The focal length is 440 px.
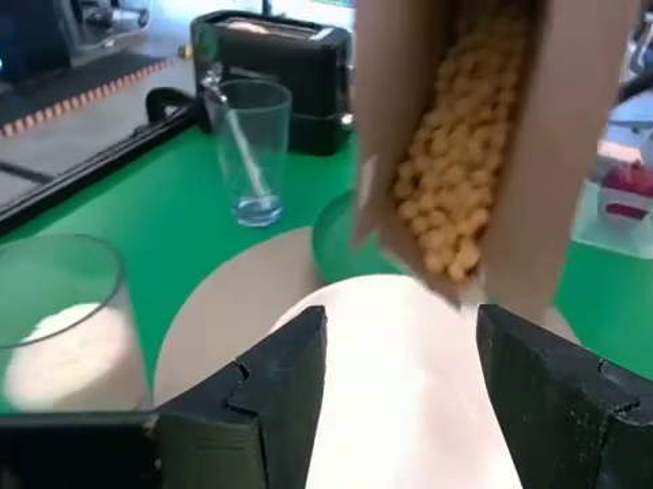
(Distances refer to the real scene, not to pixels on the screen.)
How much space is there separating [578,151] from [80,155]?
103.33 inches

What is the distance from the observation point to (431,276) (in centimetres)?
20.6

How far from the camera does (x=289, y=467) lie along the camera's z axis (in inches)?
2.87

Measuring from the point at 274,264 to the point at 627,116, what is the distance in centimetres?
345.1

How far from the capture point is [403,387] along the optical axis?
0.316 m

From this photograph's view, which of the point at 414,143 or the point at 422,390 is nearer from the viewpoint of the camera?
the point at 414,143

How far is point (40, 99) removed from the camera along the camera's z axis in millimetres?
2866

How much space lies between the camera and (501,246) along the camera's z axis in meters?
0.190

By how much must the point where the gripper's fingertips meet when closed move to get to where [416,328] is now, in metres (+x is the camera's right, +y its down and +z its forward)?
(0.051, 0.045, 0.228)

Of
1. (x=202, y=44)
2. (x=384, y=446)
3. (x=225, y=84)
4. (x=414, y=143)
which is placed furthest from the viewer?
(x=202, y=44)

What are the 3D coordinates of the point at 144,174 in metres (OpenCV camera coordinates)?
(-0.245, -0.095, 0.620)

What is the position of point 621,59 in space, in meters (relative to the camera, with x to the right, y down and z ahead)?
(0.093, -0.059, 0.131)

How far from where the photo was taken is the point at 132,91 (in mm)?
3055

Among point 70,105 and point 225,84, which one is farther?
point 70,105

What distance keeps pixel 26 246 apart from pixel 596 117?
0.294 meters

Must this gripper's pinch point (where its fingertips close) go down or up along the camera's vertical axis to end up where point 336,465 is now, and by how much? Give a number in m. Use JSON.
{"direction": "down", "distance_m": 0.122}

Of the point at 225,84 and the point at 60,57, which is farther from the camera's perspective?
the point at 60,57

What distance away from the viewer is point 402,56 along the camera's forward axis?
16.5 centimetres

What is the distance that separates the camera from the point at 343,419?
1.012 ft

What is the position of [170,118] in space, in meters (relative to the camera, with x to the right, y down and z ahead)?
(-0.245, -0.200, 0.721)

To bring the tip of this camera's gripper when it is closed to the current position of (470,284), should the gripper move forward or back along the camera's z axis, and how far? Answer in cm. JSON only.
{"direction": "forward", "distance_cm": 8.9}

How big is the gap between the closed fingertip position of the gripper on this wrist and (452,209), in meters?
0.103

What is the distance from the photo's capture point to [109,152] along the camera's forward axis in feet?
2.076

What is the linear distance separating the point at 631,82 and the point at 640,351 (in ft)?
1.271

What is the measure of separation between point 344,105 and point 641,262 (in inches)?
18.19

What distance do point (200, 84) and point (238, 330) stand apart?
1.419ft

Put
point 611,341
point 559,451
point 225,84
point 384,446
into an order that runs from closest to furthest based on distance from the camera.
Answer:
point 559,451, point 384,446, point 611,341, point 225,84
